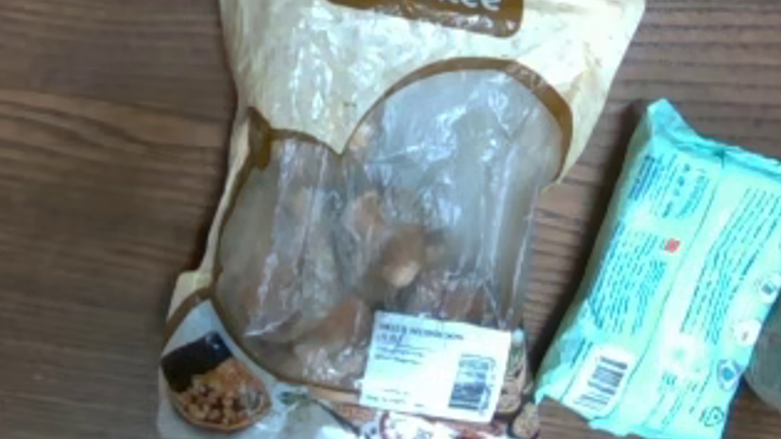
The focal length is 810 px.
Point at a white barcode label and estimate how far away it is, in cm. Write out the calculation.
Pixel: (437, 360)
Edge pixels: (369, 358), (502, 378)
Size in pixels = √((502 - 369)² + (378 - 358)²) = 134 px
Physical size ≈ 4.8 cm
Depth = focal length · physical size / size in pixels = 810 · 4.8 / 134 = 29.0 cm
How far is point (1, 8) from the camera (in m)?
0.299
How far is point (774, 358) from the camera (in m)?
0.293
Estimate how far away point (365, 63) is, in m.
0.274
